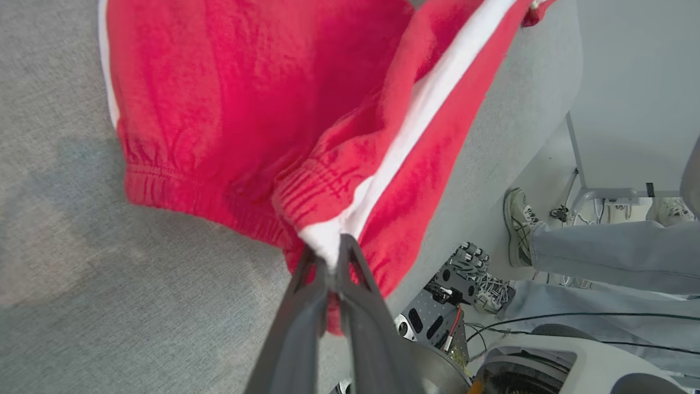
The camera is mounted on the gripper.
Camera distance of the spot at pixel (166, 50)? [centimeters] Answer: about 15.4 cm
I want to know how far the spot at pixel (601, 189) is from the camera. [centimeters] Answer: about 102.5 cm
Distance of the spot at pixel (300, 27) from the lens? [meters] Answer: about 0.190 m
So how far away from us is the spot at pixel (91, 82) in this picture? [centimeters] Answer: about 14.8 cm
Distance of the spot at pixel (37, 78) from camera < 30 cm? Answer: yes
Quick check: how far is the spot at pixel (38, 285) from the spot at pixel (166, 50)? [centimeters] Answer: about 12.4 cm
